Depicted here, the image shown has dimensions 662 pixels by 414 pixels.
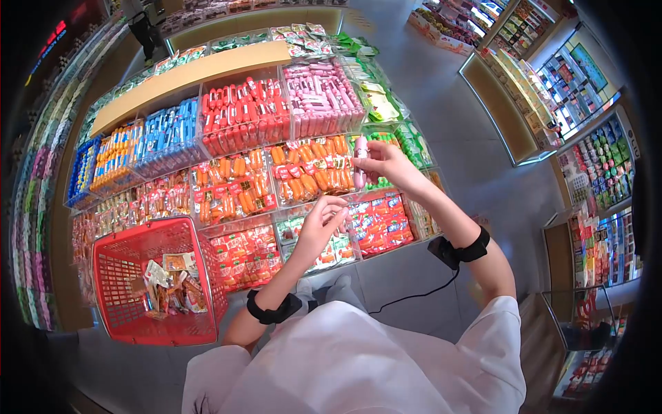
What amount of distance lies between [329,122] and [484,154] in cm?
221.0

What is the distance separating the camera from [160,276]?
596 millimetres

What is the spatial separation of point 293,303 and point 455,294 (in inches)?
32.76

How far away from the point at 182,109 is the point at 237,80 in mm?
212

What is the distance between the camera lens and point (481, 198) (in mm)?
1804

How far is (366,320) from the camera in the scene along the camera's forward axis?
39.4 centimetres

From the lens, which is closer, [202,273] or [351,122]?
[202,273]

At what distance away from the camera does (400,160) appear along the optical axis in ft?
0.946

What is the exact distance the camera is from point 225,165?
0.605 m

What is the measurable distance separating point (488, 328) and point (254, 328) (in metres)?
0.368

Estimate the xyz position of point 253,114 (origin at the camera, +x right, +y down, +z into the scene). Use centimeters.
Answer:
(-20.6, -26.4, 53.6)

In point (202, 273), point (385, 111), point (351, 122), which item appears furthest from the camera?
point (385, 111)

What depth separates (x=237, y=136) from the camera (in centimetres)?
55.0

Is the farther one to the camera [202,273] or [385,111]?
[385,111]

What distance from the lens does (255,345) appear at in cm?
31.8

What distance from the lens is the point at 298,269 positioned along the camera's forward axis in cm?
32.4

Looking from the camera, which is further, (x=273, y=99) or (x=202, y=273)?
(x=273, y=99)

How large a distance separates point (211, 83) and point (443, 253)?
0.803 m

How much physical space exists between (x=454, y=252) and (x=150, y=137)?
2.880 ft

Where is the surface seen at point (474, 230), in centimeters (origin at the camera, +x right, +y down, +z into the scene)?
(21.9, 3.3, 25.7)

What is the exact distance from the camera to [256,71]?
1.971ft

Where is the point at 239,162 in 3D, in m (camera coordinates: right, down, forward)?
(-0.272, -0.143, 0.621)

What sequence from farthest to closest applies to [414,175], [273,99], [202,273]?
[273,99] → [202,273] → [414,175]
